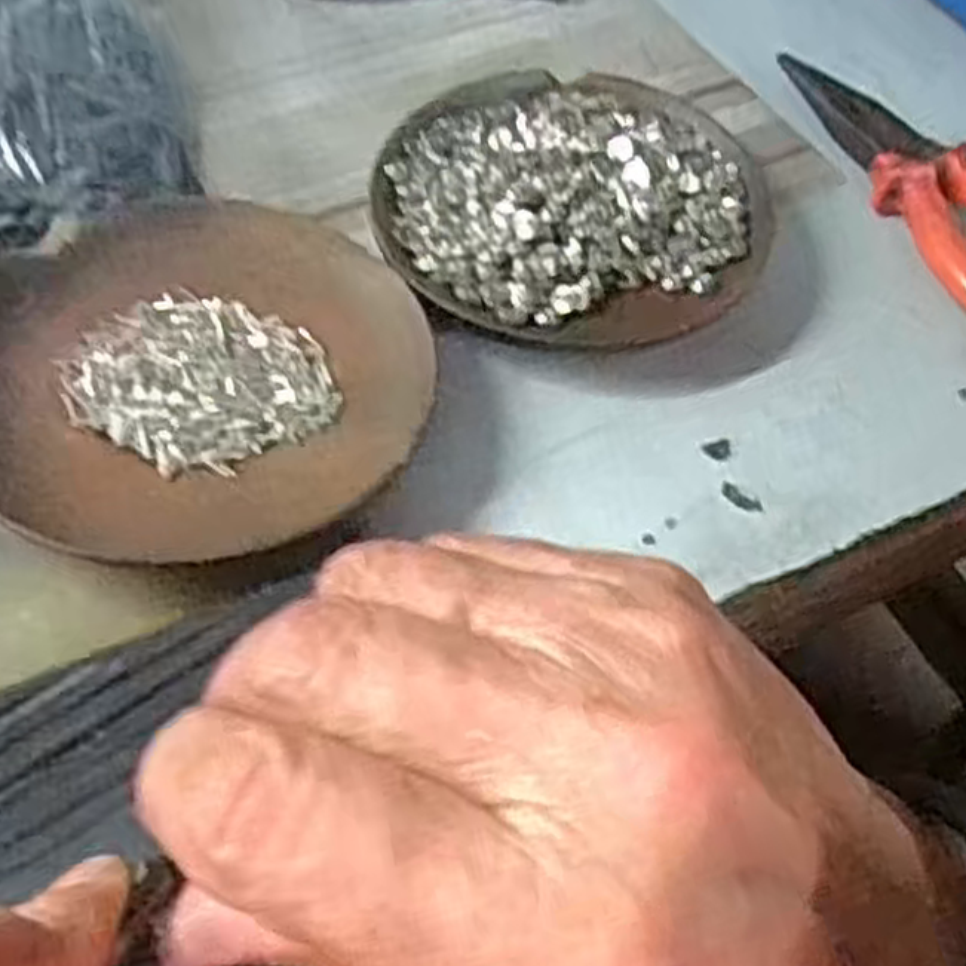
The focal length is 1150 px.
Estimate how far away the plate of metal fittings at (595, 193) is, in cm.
34.1
